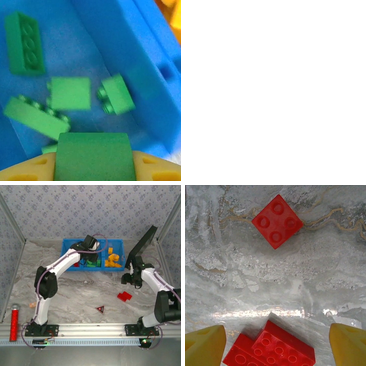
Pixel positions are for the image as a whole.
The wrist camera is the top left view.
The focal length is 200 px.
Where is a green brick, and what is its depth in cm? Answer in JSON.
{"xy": [94, 170], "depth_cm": 7.3}
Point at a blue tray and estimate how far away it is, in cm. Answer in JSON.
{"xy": [144, 68], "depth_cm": 13.7}
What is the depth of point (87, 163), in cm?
7.5
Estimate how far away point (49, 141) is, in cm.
22.0
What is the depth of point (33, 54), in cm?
21.7
